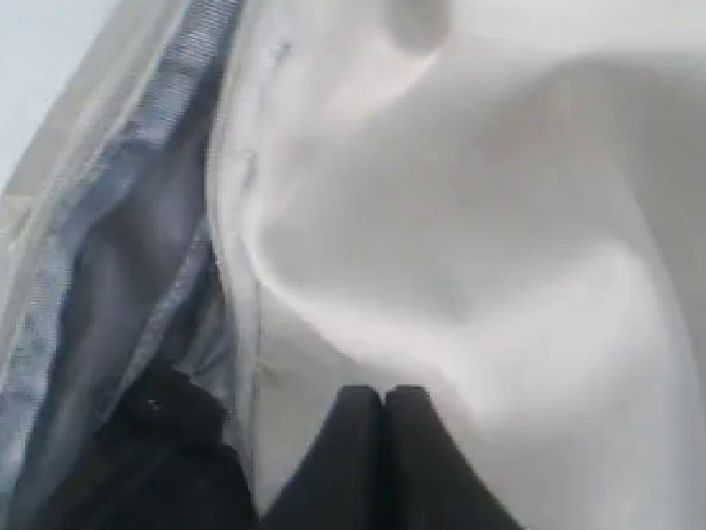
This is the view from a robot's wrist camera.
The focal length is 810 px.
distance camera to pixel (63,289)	181 millimetres
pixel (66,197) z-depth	178 millimetres
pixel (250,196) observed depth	206 millimetres
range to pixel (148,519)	209 millimetres
